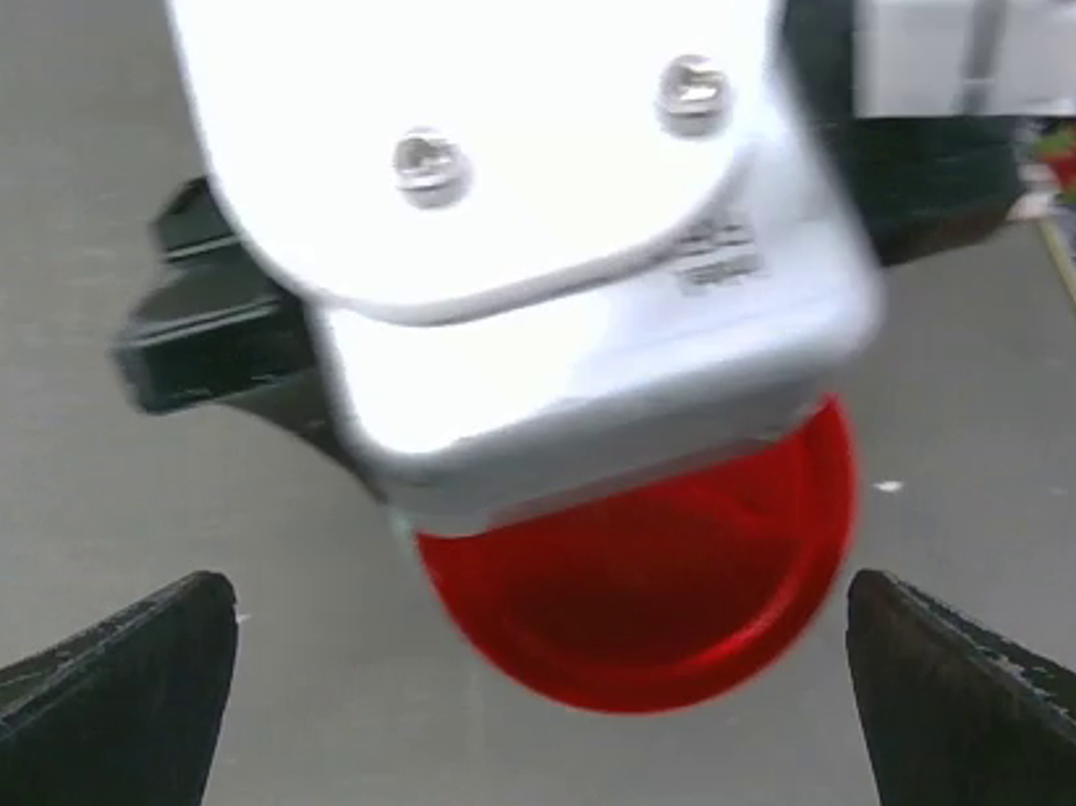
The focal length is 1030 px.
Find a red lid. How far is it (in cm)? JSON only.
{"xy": [637, 600], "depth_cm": 14.7}
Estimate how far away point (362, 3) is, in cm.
7.5
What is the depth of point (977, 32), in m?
0.066
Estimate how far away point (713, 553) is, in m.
0.148
